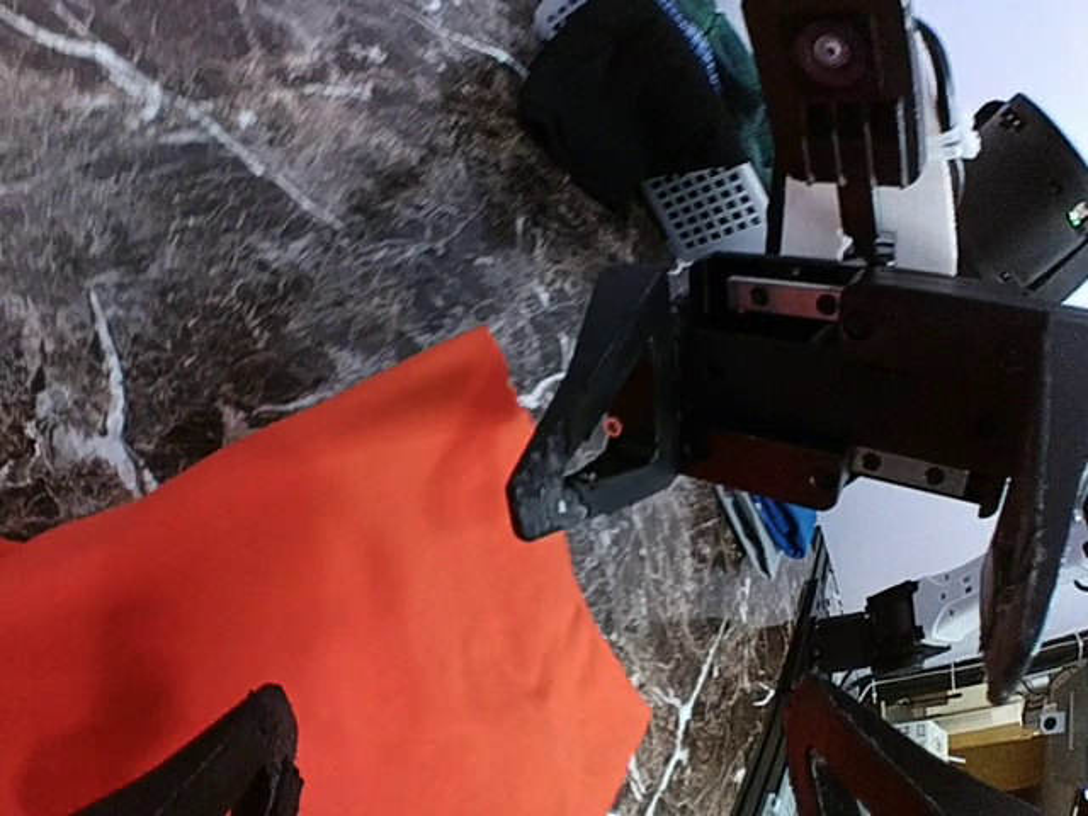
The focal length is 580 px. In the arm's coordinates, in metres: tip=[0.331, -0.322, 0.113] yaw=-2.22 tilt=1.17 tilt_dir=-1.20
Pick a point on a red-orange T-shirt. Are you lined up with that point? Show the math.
Red-orange T-shirt: at (306, 597)
Where the gripper would land, going straight down: (320, 699)
Error right in the picture ≈ -0.008 m
Error up in the picture ≈ 0.027 m
Picture right, in the arm's axes = (cos(yaw), sin(yaw)) = (cos(-2.22), sin(-2.22)) = (-0.605, -0.797)
Picture up, in the arm's axes = (-sin(yaw), cos(yaw)) = (0.797, -0.605)
Move = error right × picture right + error up × picture up = -0.008 × (-0.605, -0.797) + 0.027 × (0.797, -0.605) = (0.026, -0.010) m
Target = tip + move = (0.331, -0.322) + (0.026, -0.010) = (0.357, -0.332) m
Length of the move = √(0.026² + (-0.010)²) = 0.028 m
Lined up (within 0.02 m)? 0.028 ≥ 0.02, so no
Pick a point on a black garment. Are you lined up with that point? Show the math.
Black garment: at (621, 102)
Where the gripper would land, going straight down: (320, 699)
Error right in the picture ≈ 0.156 m
Error up in the picture ≈ 0.405 m
Picture right, in the arm's axes = (cos(yaw), sin(yaw)) = (cos(-2.22), sin(-2.22)) = (-0.605, -0.797)
Picture up, in the arm's axes = (-sin(yaw), cos(yaw)) = (0.797, -0.605)
Move = error right × picture right + error up × picture up = 0.156 × (-0.605, -0.797) + 0.405 × (0.797, -0.605) = (0.228, -0.369) m
Target = tip + move = (0.331, -0.322) + (0.228, -0.369) = (0.559, -0.691) m
Length of the move = √(0.228² + (-0.369)²) = 0.434 m
Lined up (within 0.02 m)? 0.434 ≥ 0.02, so no
